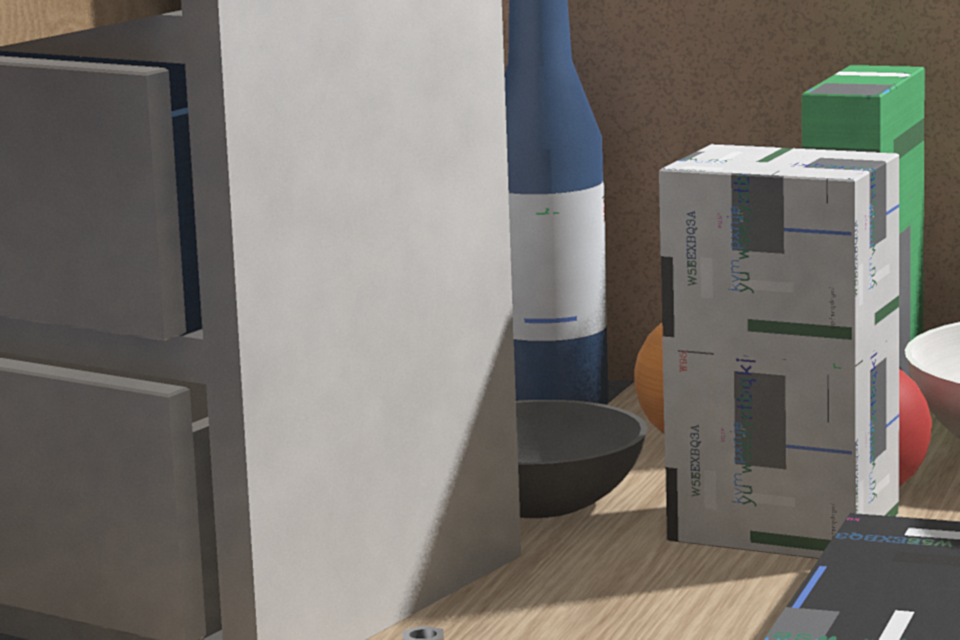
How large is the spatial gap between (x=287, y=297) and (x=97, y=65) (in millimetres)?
110

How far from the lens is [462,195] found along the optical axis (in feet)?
3.487

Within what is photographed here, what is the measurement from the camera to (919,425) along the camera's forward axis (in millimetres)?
1169

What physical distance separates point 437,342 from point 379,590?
10.2 centimetres

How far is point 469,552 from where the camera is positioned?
1.096m

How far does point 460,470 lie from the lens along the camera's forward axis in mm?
1083

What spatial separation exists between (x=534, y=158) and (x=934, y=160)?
8.17 inches

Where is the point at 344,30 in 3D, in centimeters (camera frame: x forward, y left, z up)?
(98.6, 5.1, 10.9)

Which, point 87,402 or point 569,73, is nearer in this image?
point 87,402

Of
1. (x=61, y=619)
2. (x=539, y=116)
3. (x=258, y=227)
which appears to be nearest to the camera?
(x=258, y=227)

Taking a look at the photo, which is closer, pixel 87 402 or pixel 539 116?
pixel 87 402

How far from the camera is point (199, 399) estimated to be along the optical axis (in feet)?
3.948

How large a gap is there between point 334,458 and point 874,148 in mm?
348

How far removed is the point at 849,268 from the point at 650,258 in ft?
1.013

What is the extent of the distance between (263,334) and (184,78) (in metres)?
0.235

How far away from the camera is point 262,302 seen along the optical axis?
3.159 feet

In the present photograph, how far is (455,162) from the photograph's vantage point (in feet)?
3.466

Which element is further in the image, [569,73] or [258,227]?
[569,73]

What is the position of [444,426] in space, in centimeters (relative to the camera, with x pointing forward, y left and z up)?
(107.0, 1.4, -4.3)

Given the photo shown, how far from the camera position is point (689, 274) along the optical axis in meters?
1.107

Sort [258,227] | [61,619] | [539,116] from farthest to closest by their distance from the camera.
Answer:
1. [539,116]
2. [61,619]
3. [258,227]

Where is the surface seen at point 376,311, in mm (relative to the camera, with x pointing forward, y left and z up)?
(1022, 40, 3)

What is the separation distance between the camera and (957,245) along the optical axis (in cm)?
134.7
